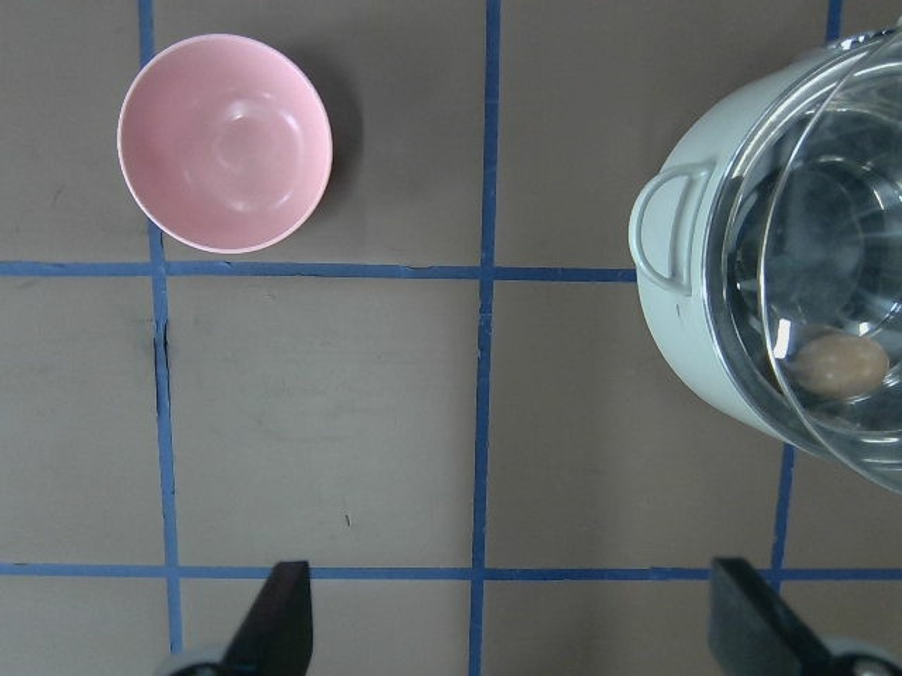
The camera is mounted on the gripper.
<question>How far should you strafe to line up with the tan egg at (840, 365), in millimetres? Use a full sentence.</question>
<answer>To be in line with the tan egg at (840, 365), the fingertips should slide 238 mm right.</answer>
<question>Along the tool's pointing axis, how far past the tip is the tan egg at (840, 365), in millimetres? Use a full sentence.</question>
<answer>Ignoring sideways offset, the tan egg at (840, 365) is ahead of the fingertips along the tool axis by 265 mm.</answer>
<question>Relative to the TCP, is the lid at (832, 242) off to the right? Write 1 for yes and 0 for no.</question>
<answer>1</answer>
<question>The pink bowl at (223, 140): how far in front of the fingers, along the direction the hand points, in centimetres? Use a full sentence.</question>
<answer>In the pointing direction, the distance still to close between the jaws and the pink bowl at (223, 140) is 31.4 cm.</answer>
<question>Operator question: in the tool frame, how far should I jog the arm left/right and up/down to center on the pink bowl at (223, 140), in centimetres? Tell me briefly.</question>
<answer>You'd move 17.5 cm left and 16.5 cm up.</answer>
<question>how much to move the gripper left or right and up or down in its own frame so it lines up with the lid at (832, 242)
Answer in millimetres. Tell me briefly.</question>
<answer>You'd move 247 mm right and 94 mm up.</answer>
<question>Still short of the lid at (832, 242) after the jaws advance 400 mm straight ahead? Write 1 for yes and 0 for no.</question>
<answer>0</answer>
